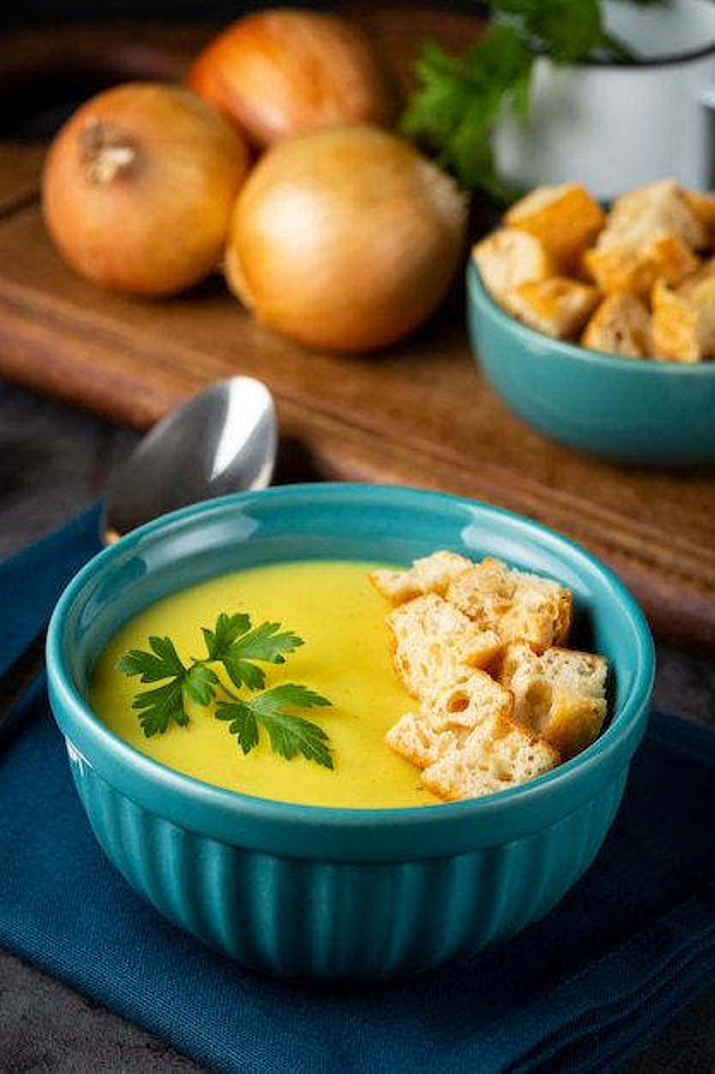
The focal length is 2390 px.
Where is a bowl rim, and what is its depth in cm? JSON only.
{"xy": [345, 817], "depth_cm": 51.1}
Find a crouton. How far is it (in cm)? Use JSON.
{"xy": [489, 760], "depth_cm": 53.8}
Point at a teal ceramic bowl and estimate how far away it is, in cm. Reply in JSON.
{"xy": [342, 855], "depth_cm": 51.6}
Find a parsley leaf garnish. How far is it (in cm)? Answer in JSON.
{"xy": [223, 699], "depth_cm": 56.6}
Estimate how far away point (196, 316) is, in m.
0.84
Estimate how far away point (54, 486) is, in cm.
76.9
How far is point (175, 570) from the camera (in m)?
0.61
